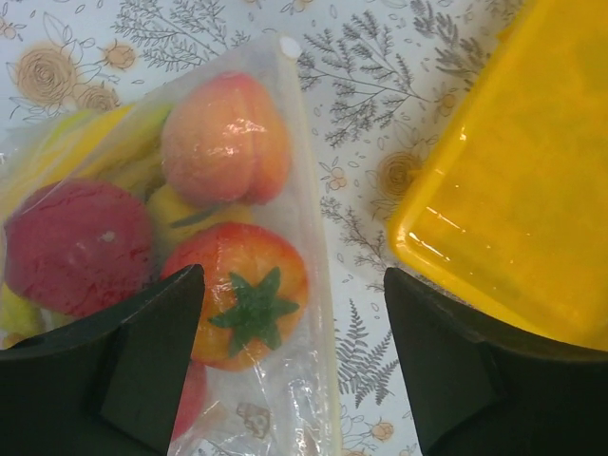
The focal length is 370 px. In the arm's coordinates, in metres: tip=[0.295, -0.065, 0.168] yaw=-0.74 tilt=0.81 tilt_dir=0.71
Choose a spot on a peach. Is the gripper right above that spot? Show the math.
Peach: pixel (224, 142)
Going straight down, the gripper lands at: (283, 261)
Gap right in the image ≈ -0.030 m
Gap up in the image ≈ 0.062 m
Image right, in the arm's axes = (cos(yaw), sin(yaw)) = (cos(-0.74), sin(-0.74)) = (0.738, -0.674)
Image up, in the arm's axes = (-sin(yaw), cos(yaw)) = (0.674, 0.738)
Move = gap right × image right + gap up × image up = -0.030 × (0.738, -0.674) + 0.062 × (0.674, 0.738) = (0.020, 0.066) m
Target = tip + move = (0.295, -0.065) + (0.020, 0.066) = (0.315, 0.001) m
Distance to move = √(0.020² + 0.066²) = 0.069 m
Lined up (within 0.02 m)? 0.069 ≥ 0.02, so no
